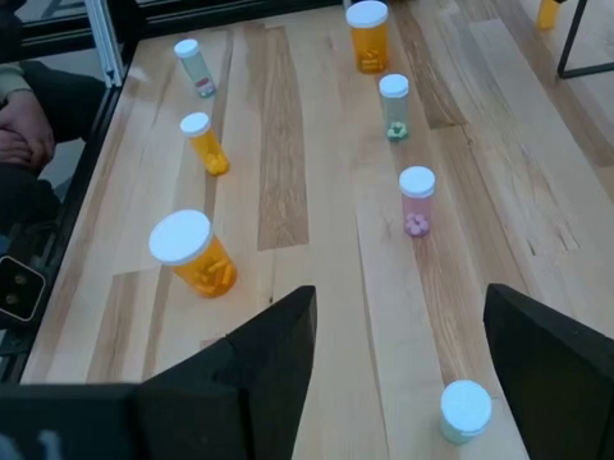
To put the pink bottle at pixel <416, 180> where the small medicine bottle at pixel <186, 247> is, should it go right or left in the photo?
left
width of the small medicine bottle at pixel <186, 247> less than 0.7 inches? Reply YES or NO.
NO
